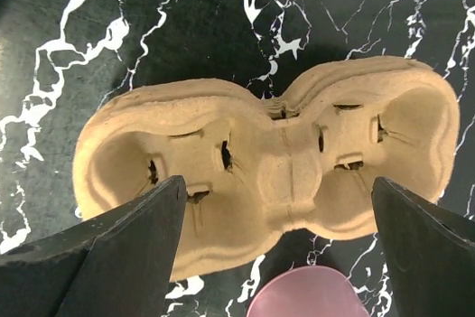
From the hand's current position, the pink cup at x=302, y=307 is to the right.
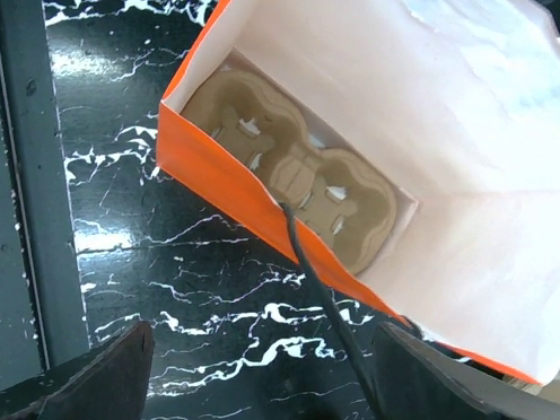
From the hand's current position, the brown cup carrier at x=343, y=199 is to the right.
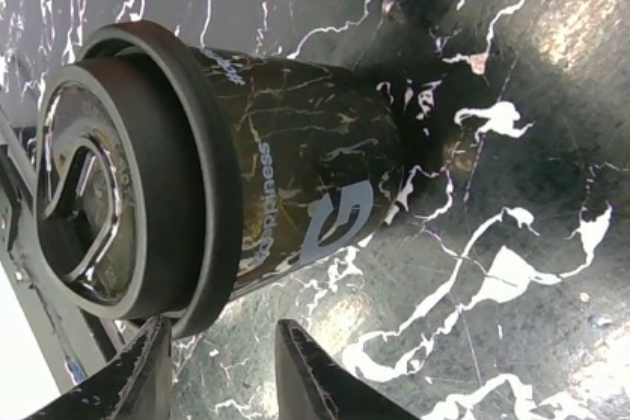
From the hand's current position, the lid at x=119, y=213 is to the left.
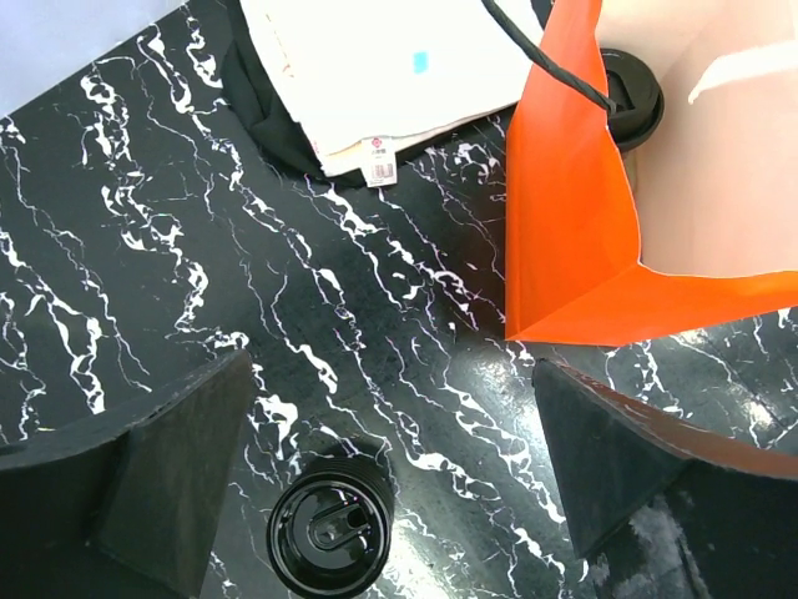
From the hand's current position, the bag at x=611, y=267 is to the right.
